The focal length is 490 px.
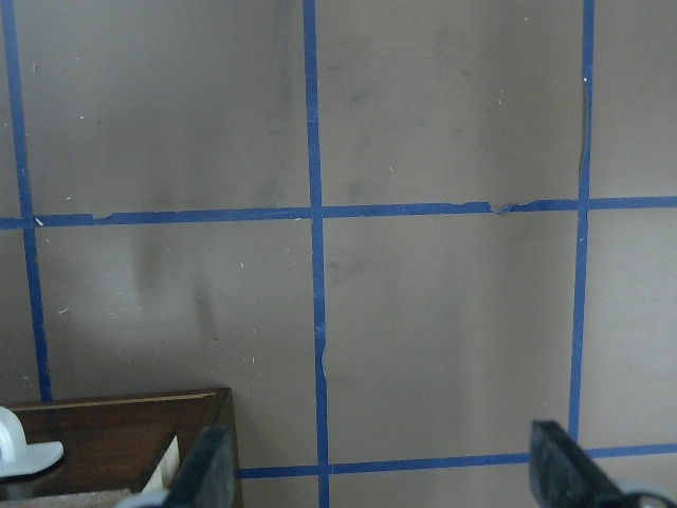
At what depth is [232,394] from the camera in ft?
1.457

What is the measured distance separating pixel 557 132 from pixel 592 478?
379 mm

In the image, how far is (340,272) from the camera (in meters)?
0.435

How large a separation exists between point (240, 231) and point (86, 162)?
0.458ft

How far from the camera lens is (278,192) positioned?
0.423 m

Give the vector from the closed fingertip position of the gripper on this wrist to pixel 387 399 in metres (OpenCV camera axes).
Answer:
(0.032, 0.075, 0.293)

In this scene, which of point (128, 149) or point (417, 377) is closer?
point (128, 149)

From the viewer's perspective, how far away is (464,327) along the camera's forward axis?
44.8 centimetres

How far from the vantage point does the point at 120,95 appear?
40.5 centimetres

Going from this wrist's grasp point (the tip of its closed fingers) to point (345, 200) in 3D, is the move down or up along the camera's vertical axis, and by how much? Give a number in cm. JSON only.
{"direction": "up", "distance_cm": 10.6}

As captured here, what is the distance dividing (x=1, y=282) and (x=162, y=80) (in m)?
0.221

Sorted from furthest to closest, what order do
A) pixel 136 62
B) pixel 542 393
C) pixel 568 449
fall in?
pixel 542 393, pixel 136 62, pixel 568 449

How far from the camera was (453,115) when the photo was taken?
16.61 inches

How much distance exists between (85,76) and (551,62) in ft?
1.284

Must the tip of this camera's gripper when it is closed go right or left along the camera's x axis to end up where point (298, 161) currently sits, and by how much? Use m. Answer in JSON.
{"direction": "left", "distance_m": 0.047}

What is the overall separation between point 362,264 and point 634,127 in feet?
0.880

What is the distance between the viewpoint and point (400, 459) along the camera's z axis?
462mm

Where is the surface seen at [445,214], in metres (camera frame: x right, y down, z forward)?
(0.094, -0.037, 0.433)

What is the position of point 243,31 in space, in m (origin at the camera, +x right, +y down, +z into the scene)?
(-0.079, -0.185, 0.403)

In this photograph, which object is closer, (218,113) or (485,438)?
(218,113)

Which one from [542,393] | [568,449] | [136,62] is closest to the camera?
[568,449]

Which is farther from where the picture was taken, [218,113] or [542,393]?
[542,393]

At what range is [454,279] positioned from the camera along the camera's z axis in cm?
44.2

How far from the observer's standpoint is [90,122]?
1.335 feet

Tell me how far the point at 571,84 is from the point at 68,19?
423 mm

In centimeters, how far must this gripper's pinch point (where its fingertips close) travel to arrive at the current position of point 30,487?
26.8

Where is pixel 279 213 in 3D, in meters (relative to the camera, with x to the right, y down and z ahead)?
(-0.052, -0.037, 0.425)
